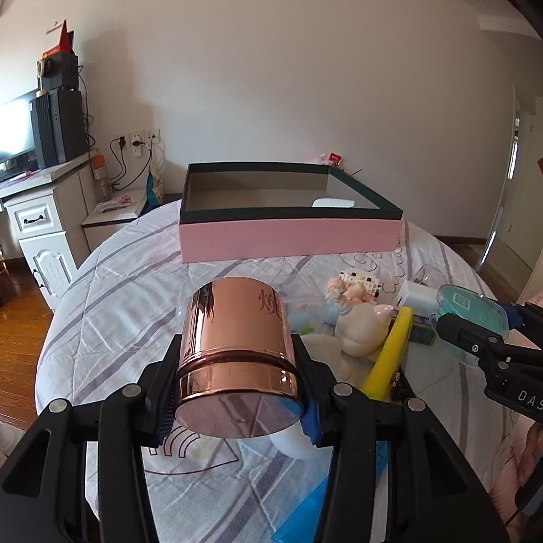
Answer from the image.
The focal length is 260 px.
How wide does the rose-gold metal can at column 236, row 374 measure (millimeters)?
It's about 41mm across.
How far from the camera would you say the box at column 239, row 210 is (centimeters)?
It's about 25cm away.
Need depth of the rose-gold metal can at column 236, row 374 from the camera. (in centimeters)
About 7cm from the camera.
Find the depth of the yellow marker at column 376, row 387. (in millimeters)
The depth is 119mm.
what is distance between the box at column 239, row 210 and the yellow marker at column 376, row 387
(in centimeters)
Roughly 20cm.
